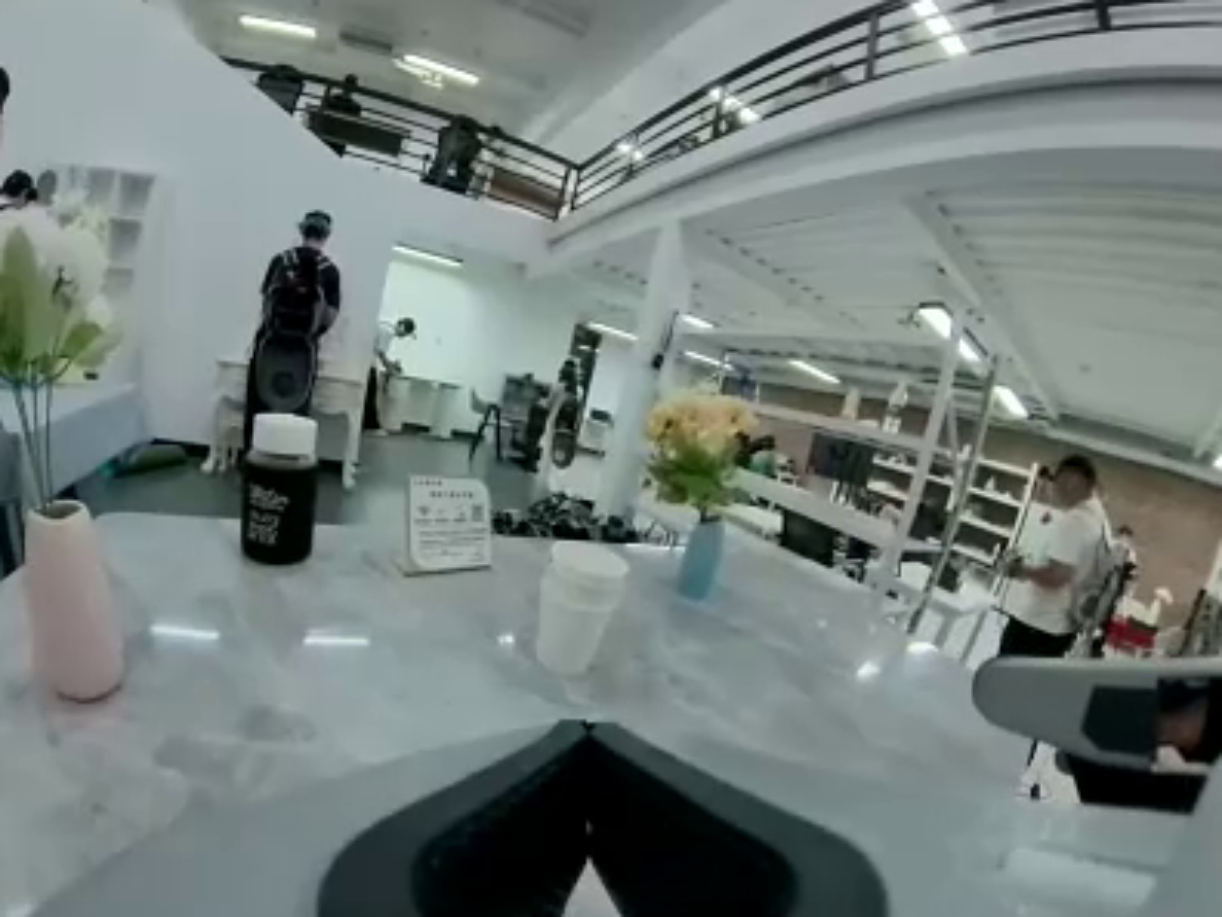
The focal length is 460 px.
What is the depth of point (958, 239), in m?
2.35
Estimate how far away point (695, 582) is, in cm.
66.8
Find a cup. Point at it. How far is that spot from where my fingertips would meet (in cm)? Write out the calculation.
Where the fingertips would meet: at (622, 708), depth ~ 11.0 cm
Cup: at (578, 609), depth ~ 39.9 cm
Ahead = object depth - fingertip depth = 39.9 - 11.0 = 28.9 cm
Right of the fingertips ~ -1.8 cm
Down from the fingertips ~ 4.8 cm
Straight-line distance = sqrt(ahead**2 + right**2 + down**2) = sqrt(28.9**2 + (-1.8)**2 + 4.8**2) = 29.4 cm
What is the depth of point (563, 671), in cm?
41.9
